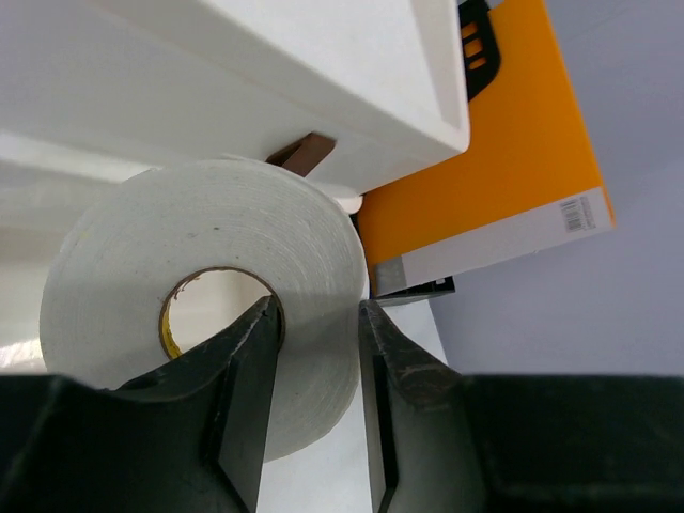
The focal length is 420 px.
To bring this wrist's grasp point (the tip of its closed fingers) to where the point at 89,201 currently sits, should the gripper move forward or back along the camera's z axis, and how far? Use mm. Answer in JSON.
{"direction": "forward", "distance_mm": 70}

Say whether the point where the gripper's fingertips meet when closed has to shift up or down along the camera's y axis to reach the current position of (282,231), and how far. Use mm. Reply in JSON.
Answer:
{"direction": "up", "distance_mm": 27}

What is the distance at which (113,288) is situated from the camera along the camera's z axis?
139 mm

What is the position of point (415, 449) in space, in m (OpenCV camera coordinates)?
(0.010, 0.024, 0.053)

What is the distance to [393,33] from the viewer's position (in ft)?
0.894

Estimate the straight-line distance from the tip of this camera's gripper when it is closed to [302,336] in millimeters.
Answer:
12

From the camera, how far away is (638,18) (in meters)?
0.608

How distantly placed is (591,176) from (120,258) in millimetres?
334

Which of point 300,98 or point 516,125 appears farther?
point 516,125

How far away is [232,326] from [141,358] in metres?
0.054

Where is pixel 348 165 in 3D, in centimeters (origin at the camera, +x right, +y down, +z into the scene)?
(0.9, -6.0, 26.5)

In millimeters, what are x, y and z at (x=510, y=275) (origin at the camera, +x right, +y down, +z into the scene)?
(317, 26, 753)

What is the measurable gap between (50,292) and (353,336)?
0.337 ft

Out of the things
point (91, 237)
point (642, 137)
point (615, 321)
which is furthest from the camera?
point (615, 321)

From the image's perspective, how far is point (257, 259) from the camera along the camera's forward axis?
145 mm

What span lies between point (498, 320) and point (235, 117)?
2.334ft

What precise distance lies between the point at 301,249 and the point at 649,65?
28.35 inches

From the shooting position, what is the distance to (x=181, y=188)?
137mm

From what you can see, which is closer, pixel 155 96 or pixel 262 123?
pixel 155 96

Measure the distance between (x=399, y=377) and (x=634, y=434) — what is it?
0.049m

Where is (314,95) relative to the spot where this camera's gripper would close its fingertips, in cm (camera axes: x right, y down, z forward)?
(-0.3, -8.6, 2.5)

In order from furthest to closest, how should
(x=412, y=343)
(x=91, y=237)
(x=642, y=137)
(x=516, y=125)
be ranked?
(x=642, y=137), (x=516, y=125), (x=91, y=237), (x=412, y=343)

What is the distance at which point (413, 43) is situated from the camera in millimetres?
298

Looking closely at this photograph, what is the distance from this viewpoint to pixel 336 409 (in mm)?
155

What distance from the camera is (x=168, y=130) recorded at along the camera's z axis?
0.179 m

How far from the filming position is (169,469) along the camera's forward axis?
0.060 meters

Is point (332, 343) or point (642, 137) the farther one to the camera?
point (642, 137)
